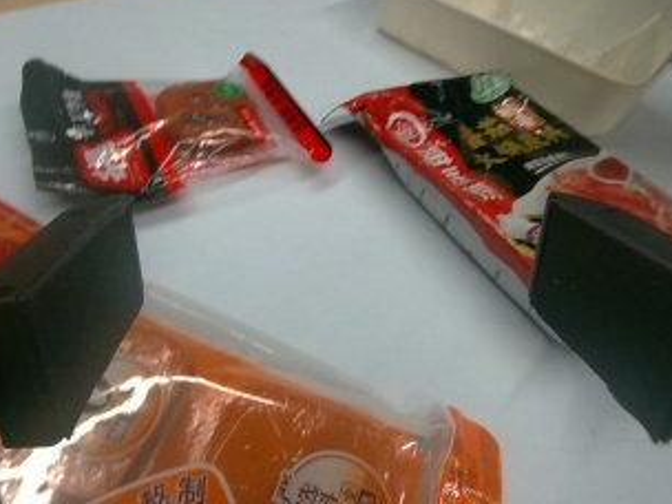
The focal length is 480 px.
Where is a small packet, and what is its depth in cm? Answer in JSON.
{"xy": [133, 135], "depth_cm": 25.8}
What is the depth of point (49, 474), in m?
0.141
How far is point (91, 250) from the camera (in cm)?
8.0
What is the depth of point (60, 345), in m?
0.070
